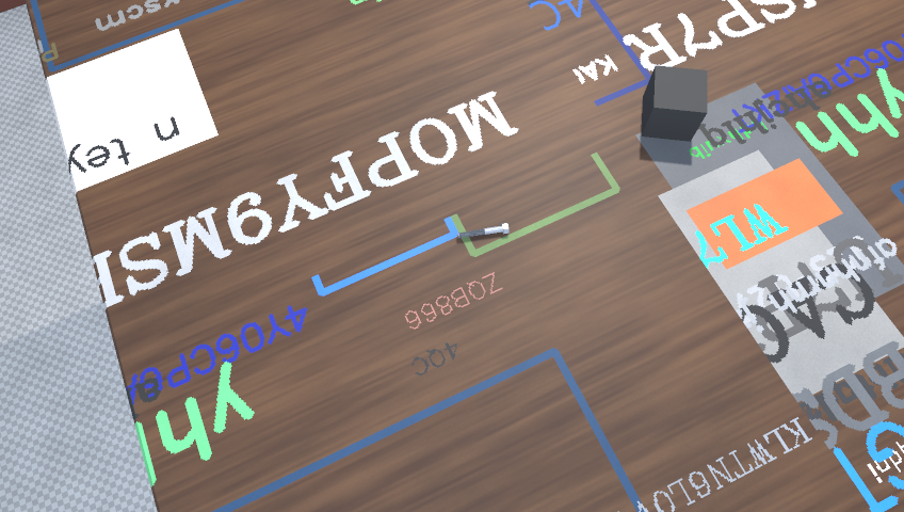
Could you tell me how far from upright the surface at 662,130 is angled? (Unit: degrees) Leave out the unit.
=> 0
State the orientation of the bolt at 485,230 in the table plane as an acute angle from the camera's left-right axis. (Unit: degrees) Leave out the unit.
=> 9
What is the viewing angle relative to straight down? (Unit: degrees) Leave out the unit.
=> 22
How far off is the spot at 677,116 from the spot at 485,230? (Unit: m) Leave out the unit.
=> 0.105
